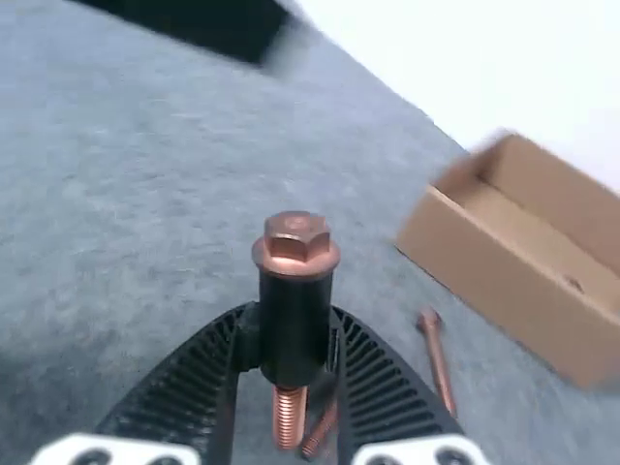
How far from the camera would you say the copper bolt at (295, 245) is in inches? Roughly 4.2 inches.
How far from the camera would you say the black sleeve at (293, 305) is in inches? Roughly 4.3 inches.
How far from the camera would you say the spot at pixel (26, 146) is in inches? Roughly 13.1 inches.
